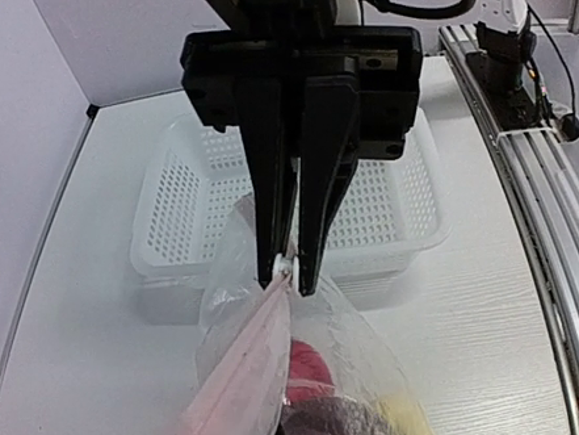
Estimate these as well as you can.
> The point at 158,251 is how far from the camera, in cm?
51 cm
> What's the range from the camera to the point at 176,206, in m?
0.58 m
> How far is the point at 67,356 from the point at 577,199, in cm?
71 cm
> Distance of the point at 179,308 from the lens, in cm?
54 cm
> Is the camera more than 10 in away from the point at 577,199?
Yes
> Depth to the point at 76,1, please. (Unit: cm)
71 cm
